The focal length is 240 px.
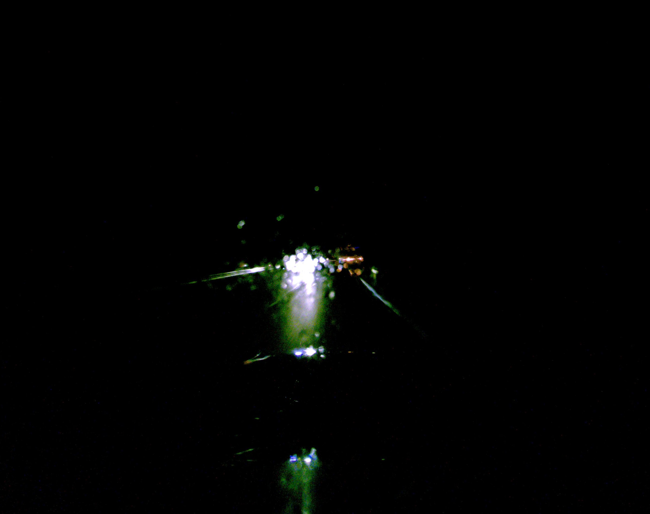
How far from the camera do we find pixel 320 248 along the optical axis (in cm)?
7140

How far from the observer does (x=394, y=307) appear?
727 cm

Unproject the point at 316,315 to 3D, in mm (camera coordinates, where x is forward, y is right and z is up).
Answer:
(6688, -357, -1614)

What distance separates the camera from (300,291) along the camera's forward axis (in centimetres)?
1085

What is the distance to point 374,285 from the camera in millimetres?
11967

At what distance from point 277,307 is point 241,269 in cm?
1049

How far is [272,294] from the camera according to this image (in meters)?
10.3

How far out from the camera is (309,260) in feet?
86.4

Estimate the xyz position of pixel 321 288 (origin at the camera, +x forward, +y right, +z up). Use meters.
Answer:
(12.06, -0.41, -1.60)

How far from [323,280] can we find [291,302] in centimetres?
778

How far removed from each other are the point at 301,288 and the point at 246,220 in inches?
304

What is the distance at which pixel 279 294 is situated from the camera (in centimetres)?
997

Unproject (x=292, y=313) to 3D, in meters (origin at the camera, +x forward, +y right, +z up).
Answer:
(6.74, -1.02, -1.59)

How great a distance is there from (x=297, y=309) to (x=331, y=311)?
1016mm

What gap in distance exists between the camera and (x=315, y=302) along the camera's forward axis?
8.51 m

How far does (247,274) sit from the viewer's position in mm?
17030
